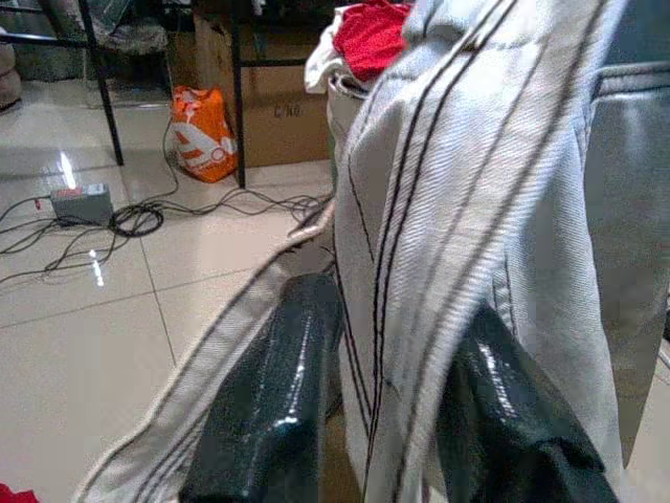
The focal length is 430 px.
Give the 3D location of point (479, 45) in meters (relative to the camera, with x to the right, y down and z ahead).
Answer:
(0.027, -0.039, 0.080)

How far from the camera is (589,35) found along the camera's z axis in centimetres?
6.4

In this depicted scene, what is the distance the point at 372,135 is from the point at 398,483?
0.233 feet

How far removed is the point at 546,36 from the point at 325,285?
0.195 ft

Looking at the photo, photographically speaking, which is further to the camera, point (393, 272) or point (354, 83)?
point (354, 83)

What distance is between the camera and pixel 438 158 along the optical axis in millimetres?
76

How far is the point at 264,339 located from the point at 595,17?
0.235 ft

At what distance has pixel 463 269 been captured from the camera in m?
0.066

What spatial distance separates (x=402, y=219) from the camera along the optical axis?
78 mm

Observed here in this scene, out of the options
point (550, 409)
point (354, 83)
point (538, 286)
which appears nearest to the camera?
point (550, 409)

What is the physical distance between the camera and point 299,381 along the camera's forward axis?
63 millimetres

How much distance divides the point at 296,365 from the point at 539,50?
0.065 m

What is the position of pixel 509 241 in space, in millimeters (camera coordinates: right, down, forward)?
(26, -1, 63)

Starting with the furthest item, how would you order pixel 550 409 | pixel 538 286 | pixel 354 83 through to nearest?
pixel 354 83, pixel 538 286, pixel 550 409

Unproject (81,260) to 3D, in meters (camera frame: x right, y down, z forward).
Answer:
(-0.708, 0.030, 1.164)

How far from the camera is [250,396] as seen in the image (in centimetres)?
6.2

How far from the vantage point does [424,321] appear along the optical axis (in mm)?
70

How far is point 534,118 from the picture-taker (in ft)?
0.218

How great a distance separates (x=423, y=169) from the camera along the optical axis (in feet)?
0.252

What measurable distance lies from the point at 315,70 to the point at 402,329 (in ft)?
2.094

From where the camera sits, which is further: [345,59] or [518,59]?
[345,59]

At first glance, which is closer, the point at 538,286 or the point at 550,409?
the point at 550,409
